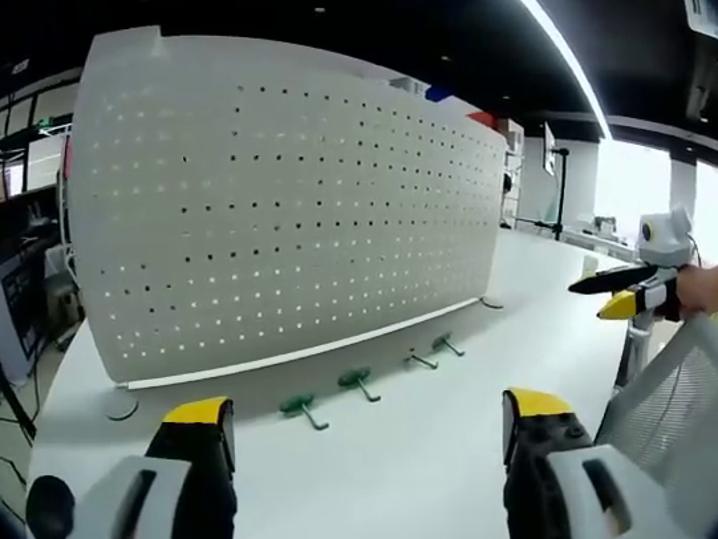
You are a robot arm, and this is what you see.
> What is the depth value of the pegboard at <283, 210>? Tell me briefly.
30.2 cm.
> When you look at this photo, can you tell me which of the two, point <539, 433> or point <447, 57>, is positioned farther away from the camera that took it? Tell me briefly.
Point <447, 57> is the farther one.
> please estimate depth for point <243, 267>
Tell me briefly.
Roughly 29.5 cm from the viewpoint.
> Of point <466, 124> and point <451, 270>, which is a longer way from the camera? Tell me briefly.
Point <451, 270> is deeper.
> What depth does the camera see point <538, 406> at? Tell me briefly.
Depth: 7.6 cm.
